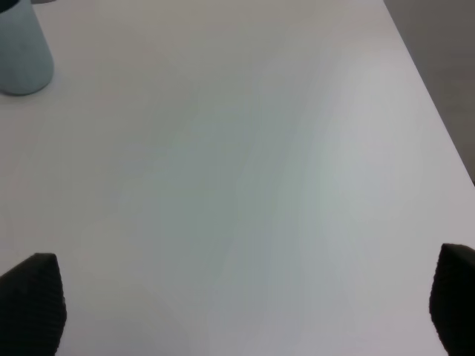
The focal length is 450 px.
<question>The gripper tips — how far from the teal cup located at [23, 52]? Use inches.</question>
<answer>16.8 inches.</answer>
